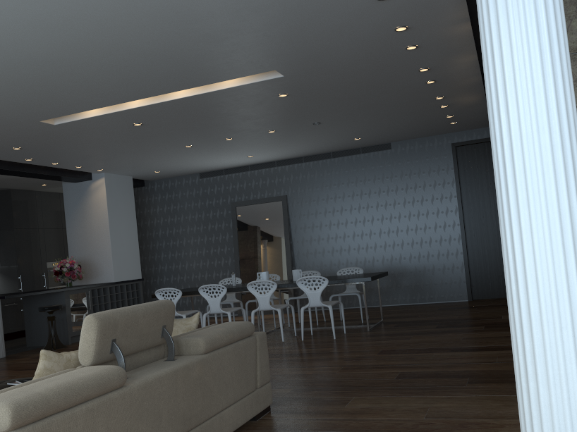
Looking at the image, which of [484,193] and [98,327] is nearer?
[98,327]

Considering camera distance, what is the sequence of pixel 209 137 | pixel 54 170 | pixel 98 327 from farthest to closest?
pixel 54 170, pixel 209 137, pixel 98 327

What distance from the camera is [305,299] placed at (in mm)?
12136

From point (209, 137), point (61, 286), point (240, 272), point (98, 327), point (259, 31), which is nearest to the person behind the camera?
point (98, 327)

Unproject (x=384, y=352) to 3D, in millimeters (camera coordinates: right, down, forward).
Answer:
(1018, 1454, 6682)

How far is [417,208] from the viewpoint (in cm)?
1147

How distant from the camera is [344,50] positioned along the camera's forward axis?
597 cm

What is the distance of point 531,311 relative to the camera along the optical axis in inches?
50.0

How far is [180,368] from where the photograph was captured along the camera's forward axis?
341cm

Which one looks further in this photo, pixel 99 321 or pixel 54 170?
pixel 54 170

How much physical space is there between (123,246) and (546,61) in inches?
444

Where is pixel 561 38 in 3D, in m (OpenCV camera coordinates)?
(0.55, -0.36, 1.29)

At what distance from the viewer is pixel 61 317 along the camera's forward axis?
33.5 ft

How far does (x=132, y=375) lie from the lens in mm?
3233

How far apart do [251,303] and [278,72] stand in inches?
259

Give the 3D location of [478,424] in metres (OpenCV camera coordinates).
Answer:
(1.15, 1.27, 3.81)

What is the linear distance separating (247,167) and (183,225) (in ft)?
6.21

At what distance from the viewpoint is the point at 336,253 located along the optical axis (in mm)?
11961

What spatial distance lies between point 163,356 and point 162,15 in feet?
8.26

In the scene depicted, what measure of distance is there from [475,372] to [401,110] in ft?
15.2

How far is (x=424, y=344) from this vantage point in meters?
6.94

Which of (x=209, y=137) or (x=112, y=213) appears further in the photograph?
(x=112, y=213)

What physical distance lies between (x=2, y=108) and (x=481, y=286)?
325 inches
